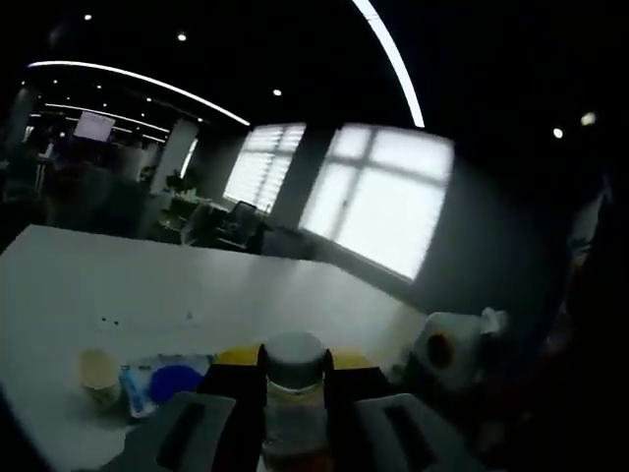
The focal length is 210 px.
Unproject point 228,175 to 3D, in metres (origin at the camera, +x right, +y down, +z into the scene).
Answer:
(-1.775, -1.661, 4.346)

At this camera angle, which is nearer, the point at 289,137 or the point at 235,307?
the point at 235,307

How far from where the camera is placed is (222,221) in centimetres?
271.1

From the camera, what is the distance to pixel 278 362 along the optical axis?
91 millimetres

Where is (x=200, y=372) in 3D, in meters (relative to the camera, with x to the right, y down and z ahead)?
(-0.194, 0.230, 0.298)

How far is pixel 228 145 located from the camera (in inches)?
180.95

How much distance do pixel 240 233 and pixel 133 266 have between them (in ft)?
7.28

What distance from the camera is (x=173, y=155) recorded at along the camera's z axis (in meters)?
4.01

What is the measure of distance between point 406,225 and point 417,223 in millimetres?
133

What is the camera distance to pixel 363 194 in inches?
99.90

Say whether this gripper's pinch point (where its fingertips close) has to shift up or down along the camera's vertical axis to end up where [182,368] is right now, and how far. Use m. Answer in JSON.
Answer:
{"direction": "down", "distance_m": 0.169}

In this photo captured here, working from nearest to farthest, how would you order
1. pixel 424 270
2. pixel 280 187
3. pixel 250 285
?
pixel 250 285
pixel 424 270
pixel 280 187

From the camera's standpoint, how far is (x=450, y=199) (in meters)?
1.82

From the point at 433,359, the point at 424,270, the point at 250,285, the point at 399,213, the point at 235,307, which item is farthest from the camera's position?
the point at 399,213

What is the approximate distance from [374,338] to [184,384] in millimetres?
627

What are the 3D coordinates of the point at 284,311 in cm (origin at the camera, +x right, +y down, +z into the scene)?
(-7.0, 20.9, 66.3)

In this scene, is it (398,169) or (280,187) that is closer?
(398,169)

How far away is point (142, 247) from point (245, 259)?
20.08 inches

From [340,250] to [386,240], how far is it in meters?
0.62

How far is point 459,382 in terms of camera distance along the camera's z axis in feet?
0.28

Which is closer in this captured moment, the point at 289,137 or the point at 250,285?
the point at 250,285

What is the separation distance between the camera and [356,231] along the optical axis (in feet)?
8.38

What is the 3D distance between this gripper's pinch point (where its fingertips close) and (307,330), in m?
0.51

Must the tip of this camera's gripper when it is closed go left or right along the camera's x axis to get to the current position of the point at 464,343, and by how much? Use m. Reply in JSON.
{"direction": "right", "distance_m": 0.106}

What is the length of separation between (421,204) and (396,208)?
31.0cm

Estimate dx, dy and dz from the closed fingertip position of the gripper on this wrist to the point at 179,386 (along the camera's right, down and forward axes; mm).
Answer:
(-211, 184, 118)

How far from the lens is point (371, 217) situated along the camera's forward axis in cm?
243.9
